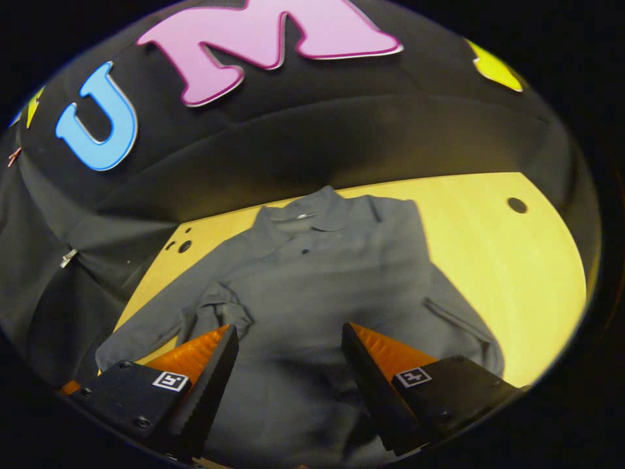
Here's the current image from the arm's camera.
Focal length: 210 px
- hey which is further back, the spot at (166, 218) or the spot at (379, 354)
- The spot at (166, 218)
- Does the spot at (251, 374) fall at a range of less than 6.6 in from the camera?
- No
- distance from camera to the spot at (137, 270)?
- 23.9 in
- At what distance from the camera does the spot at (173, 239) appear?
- 23.6 in
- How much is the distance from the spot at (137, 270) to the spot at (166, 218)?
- 12.2 in
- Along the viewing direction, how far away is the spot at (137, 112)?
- 8.6 in
